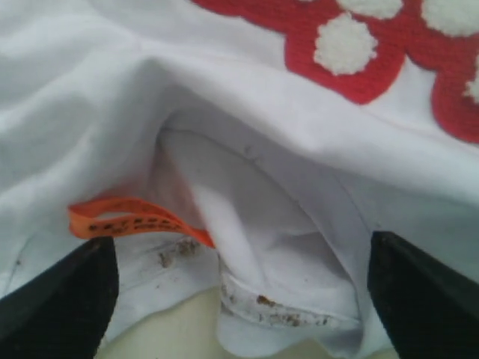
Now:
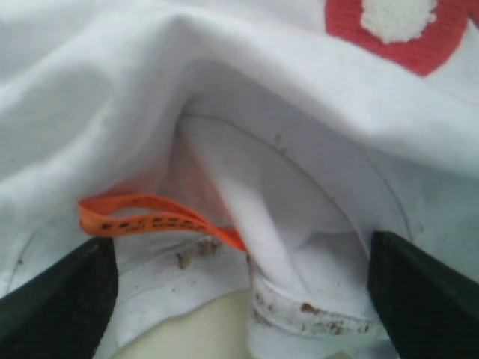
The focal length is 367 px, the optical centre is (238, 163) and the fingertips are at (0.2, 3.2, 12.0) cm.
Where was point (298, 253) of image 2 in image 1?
[267, 252]
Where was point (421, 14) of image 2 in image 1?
[365, 51]
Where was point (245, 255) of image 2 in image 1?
[216, 253]
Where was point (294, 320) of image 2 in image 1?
[251, 310]
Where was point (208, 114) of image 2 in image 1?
[185, 129]
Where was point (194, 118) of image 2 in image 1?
[173, 132]
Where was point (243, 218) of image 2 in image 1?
[212, 220]
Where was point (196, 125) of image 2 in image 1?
[174, 138]
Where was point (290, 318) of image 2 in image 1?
[247, 309]
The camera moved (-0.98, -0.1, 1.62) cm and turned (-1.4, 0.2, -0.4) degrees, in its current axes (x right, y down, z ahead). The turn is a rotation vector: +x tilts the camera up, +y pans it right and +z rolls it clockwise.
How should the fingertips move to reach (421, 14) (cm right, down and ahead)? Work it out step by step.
Same point in image 1: (365, 51)
Lens distortion: small
With the camera's turn undone = (365, 51) rotated by (1.4, -0.2, 0.4) degrees = (365, 42)
Parallax in x = 365 - 421 = -56 px
Pixels from centre = 365 - 238 = 127 px
Depth = (focal length · move right - pixels from centre · move ahead) / parallax = (367 · (-0.98) - 127 · 1.62) / (-56) = (-359.66 - 205.74) / (-56) = -565.4 / (-56) = 10.1 cm
Right of the camera = (x - centre x) · depth / focal length = (421 - 238) · 10.1 / 367 = 5.0 cm
Down from the camera = (y - centre y) · depth / focal length = (14 - 163) · 10.1 / 367 = -4.1 cm
From the fingertips = (right, down, depth) - fingertips = (5.0, -4.1, 10.1) - (0.2, 3.2, 12.0) = (4.8, -7.3, -1.9) cm
Between the fingers? no
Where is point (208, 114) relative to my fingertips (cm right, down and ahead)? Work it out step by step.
Same point in image 1: (185, 129)
Lens distortion: small
With the camera's turn undone = (185, 129) rotated by (1.4, -0.2, 0.4) degrees = (184, 120)
Parallax in x = 184 - 208 = -24 px
Pixels from centre = 184 - 238 = -54 px
Depth = (focal length · move right - pixels from centre · move ahead) / parallax = (367 · (-0.98) - (-54) · 1.62) / (-24) = (-359.66 - (-87.48)) / (-24) = -272.18 / (-24) = 11.3 cm
Right of the camera = (x - centre x) · depth / focal length = (208 - 238) · 11.3 / 367 = -0.9 cm
Down from the camera = (y - centre y) · depth / focal length = (114 - 163) · 11.3 / 367 = -1.5 cm
From the fingertips = (right, down, depth) - fingertips = (-0.9, -1.5, 11.3) - (0.2, 3.2, 12.0) = (-1.1, -4.7, -0.7) cm
Between the fingers? no
